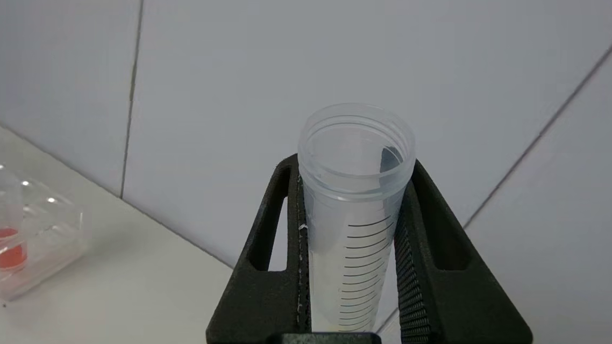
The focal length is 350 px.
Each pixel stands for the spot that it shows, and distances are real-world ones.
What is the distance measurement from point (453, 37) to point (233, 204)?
30.2 centimetres

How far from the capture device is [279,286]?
10.7 cm

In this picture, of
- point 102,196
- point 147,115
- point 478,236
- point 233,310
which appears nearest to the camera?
point 233,310

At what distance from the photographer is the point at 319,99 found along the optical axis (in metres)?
0.347

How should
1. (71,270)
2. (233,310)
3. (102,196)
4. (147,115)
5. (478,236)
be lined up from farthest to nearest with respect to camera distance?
(102,196)
(147,115)
(71,270)
(478,236)
(233,310)

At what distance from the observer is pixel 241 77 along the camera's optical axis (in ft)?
1.216

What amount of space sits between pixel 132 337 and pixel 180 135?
22.7 cm

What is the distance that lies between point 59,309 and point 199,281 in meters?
0.141

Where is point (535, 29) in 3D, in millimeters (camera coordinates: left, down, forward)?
(-174, -108, 259)

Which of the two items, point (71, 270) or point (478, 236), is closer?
point (478, 236)

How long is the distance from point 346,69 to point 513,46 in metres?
0.137

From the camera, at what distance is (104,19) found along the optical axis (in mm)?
407

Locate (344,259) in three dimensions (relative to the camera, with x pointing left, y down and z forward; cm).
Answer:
(-1.7, 4.0, 15.7)

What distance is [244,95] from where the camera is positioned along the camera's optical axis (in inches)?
14.86

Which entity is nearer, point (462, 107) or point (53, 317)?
point (462, 107)

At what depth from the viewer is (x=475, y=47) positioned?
28.0cm

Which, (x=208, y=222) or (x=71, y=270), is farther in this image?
(x=208, y=222)

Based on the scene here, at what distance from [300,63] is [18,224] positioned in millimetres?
309

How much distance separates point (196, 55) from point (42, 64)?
0.245m

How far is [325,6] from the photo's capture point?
1.031 feet

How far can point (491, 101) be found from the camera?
289mm

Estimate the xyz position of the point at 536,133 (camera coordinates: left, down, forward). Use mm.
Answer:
(-192, -33, 285)

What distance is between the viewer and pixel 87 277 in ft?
1.294
